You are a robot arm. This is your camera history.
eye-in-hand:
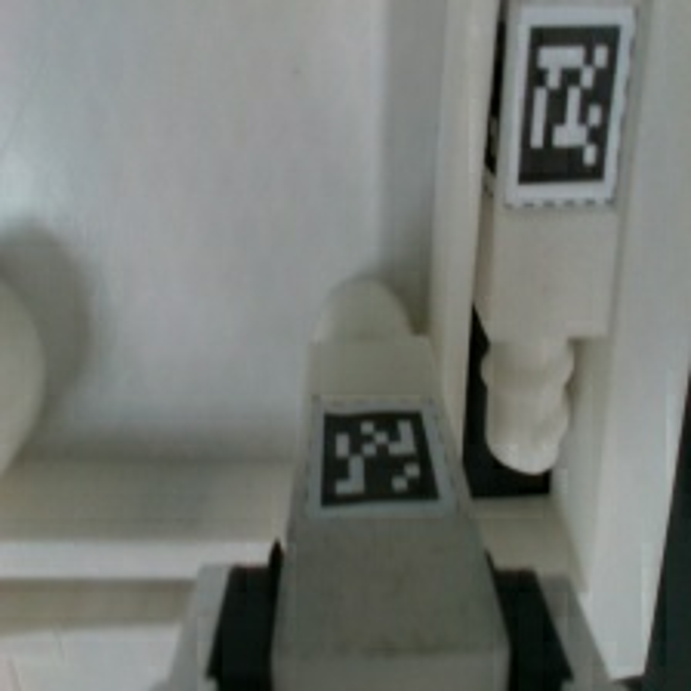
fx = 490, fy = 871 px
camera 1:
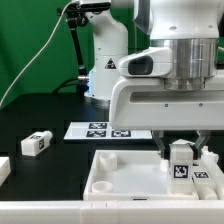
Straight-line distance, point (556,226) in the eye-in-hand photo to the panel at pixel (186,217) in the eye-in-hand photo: 9.5 centimetres.
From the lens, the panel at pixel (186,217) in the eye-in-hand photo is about 13.4 centimetres away.
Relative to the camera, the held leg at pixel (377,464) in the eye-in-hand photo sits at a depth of 8.5 centimetres.
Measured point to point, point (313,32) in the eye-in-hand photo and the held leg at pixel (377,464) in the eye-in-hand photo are 7.0 centimetres apart.
